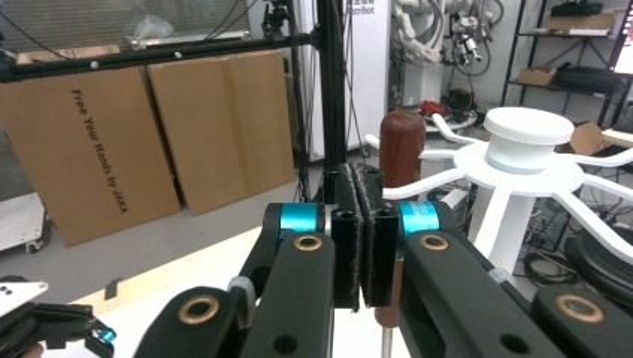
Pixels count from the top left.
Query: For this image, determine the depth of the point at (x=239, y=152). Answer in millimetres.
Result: Roughly 2008 mm.
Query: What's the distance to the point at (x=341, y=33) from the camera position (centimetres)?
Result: Roughly 132.6 cm.
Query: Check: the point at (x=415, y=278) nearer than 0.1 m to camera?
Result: Yes.
